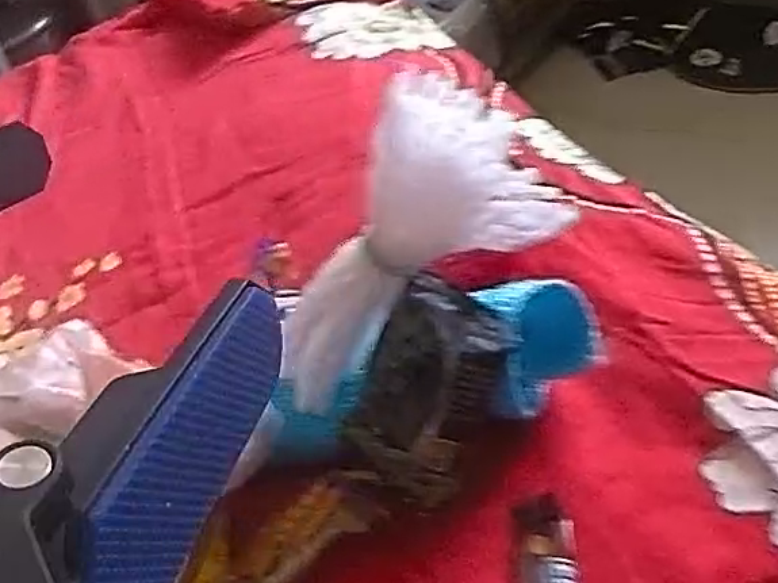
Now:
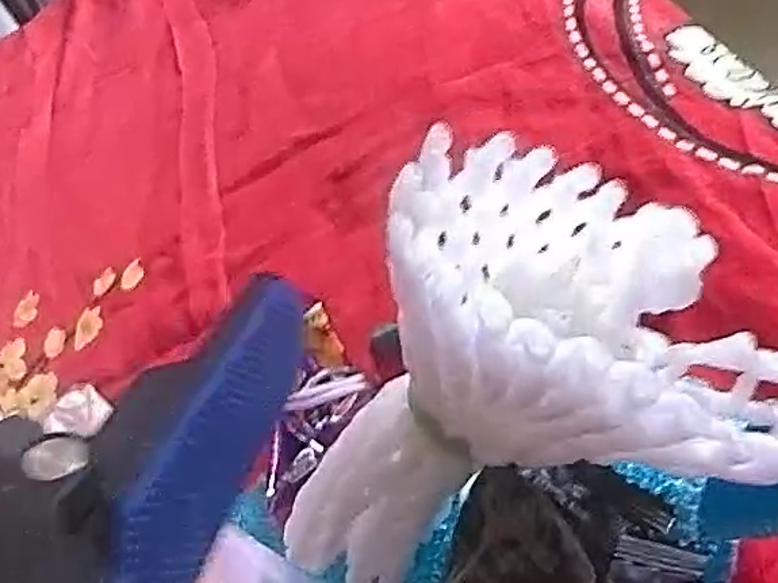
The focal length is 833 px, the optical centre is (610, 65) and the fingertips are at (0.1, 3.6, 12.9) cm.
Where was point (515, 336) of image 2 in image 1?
[435, 137]
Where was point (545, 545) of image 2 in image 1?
[427, 335]
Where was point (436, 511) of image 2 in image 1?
[366, 324]
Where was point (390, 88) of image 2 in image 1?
[319, 144]
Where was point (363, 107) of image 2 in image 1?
[298, 155]
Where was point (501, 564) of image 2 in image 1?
[401, 353]
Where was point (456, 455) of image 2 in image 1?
[386, 272]
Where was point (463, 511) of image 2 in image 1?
[383, 327]
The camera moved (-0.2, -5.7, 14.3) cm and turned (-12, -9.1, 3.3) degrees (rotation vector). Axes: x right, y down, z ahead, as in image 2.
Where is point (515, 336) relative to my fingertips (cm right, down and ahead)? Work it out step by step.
Same point in image 1: (435, 137)
Lens distortion: small
With the camera's turn undone = (435, 137) rotated by (12, 9.1, -3.3) degrees = (569, -32)
Parallax in y = -32 − 336 = -368 px
Pixels from centre = -32 − 65 = -97 px
Depth = (focal length × move down − pixels from centre × move ahead) / parallax = (833 × (-5.7) − (-97) × 14.3) / (-368) = (-4748.1 − (-1387.1)) / (-368) = -3361 / (-368) = 9.1 cm
Right of the camera = (x − centre x) × depth / focal length = (515 − 610) × 9.1 / 833 = -1.0 cm
Down from the camera = (y − centre y) × depth / focal length = (336 − 65) × 9.1 / 833 = 3.0 cm
From the fingertips = (right, down, depth) − fingertips = (-1.0, 3.0, 9.1) − (0.1, 3.6, 12.9) = (-1.1, -0.6, -3.8) cm
Between the fingers? maybe
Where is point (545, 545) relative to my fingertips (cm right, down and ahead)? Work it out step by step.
Same point in image 1: (427, 335)
Lens distortion: too large to triangulate
Depth ≈ 13.9 cm
Right of the camera ≈ -1.2 cm
Down from the camera ≈ 9.1 cm
From the fingertips = (right, down, depth) − fingertips = (-1.2, 9.1, 13.9) − (0.1, 3.6, 12.9) = (-1.3, 5.5, 1.0) cm
Between the fingers? no
